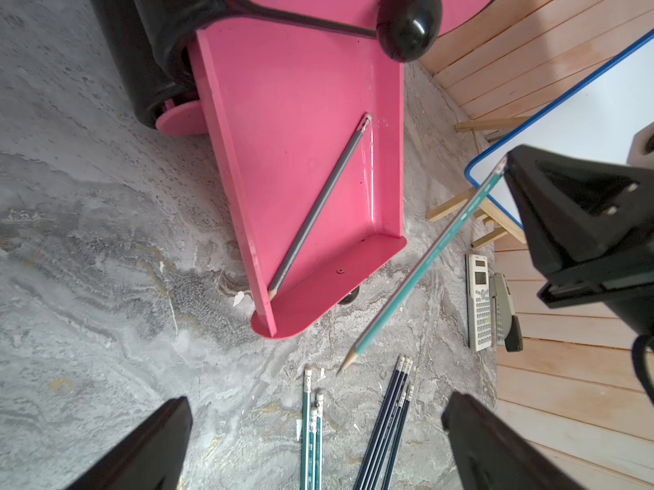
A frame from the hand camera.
Input: What depth would a depth sensor at the camera report for the calculator near (x=480, y=305), in cm?
Output: It's about 52.4 cm away.
Input: What depth would a depth sensor at the camera report for the point at (x=594, y=139), in cm?
Output: It's about 33.7 cm away.
Input: What depth would a depth sensor at the camera report for the point at (x=622, y=347), in cm?
Output: It's about 52.1 cm away.
Input: What depth would a depth sensor at the camera report for the point at (x=134, y=239), in cm?
Output: It's about 17.9 cm away.
Input: What depth would a depth sensor at the camera report for the point at (x=59, y=201), in cm?
Output: It's about 15.5 cm away.
